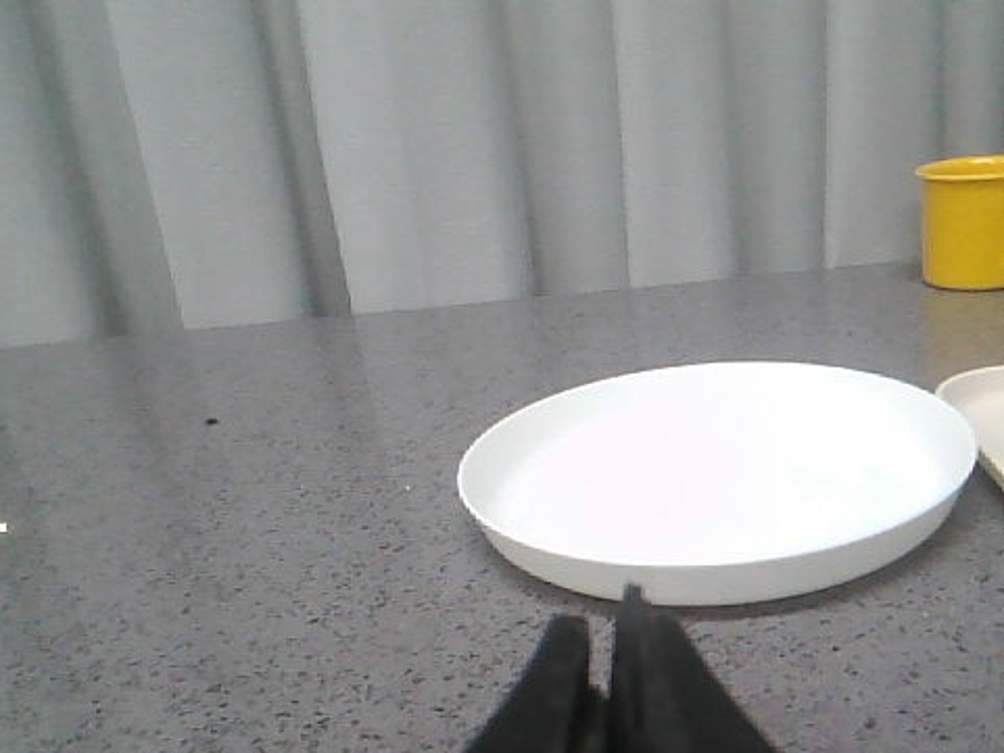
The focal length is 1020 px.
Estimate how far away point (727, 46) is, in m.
0.66
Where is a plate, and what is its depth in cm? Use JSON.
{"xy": [723, 470], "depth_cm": 40.0}
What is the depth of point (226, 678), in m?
0.30
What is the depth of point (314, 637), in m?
0.32
